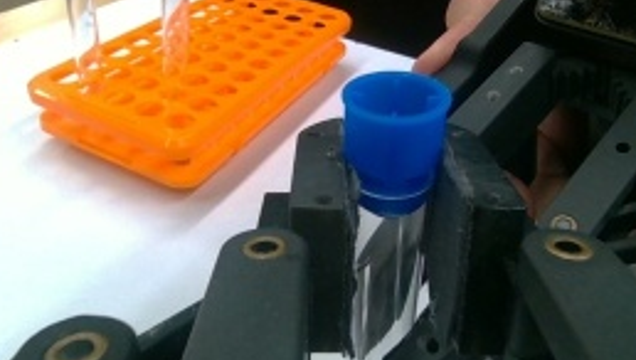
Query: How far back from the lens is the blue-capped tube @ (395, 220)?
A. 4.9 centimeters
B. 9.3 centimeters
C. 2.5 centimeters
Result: B
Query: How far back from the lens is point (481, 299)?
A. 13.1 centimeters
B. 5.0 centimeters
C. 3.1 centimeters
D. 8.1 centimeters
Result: D
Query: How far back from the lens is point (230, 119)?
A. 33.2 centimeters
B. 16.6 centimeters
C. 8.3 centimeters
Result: A
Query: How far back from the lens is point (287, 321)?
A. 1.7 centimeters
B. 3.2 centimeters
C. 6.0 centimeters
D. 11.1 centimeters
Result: C
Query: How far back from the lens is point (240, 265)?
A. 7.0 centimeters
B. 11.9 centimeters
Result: A
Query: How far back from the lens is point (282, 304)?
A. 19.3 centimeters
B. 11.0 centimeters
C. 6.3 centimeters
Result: C
